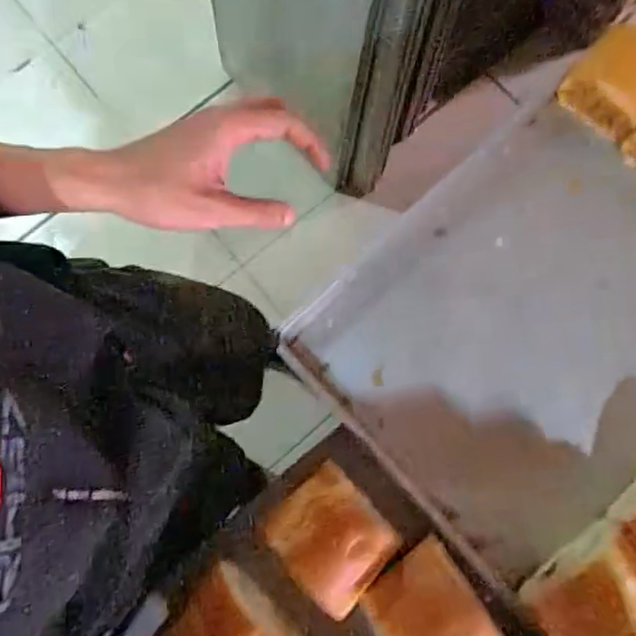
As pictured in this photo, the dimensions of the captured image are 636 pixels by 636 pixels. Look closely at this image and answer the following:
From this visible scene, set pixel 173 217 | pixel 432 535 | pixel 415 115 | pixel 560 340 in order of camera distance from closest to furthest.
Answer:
pixel 173 217 → pixel 432 535 → pixel 560 340 → pixel 415 115

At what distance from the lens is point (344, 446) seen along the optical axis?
52.4 cm

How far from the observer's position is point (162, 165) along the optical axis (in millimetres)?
365

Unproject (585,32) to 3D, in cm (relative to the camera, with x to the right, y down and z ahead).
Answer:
(68.0, -72.4, 141.7)

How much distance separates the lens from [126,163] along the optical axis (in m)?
0.366

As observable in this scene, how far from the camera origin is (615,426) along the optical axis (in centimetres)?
51.8

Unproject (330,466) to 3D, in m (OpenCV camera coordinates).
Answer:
(0.011, 0.118, 0.499)

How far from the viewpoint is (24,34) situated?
1697mm

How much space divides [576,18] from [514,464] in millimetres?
1325

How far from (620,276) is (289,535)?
36.1 cm

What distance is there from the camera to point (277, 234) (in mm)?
1529

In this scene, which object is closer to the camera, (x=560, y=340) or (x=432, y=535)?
(x=432, y=535)

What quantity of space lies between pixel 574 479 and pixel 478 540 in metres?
0.098

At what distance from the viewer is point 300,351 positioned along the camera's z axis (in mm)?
541

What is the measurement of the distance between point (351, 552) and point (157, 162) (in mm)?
306

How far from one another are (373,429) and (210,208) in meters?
0.251

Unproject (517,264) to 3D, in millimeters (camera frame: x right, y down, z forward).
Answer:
(187, -51, 547)

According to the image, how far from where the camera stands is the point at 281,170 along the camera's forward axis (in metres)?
1.414

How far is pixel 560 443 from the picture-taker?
1.722 ft

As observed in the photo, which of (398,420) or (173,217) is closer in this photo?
(173,217)

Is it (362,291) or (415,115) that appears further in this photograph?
(415,115)

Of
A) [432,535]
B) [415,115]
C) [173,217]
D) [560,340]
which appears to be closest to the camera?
[173,217]

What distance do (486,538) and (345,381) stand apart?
17.2 centimetres
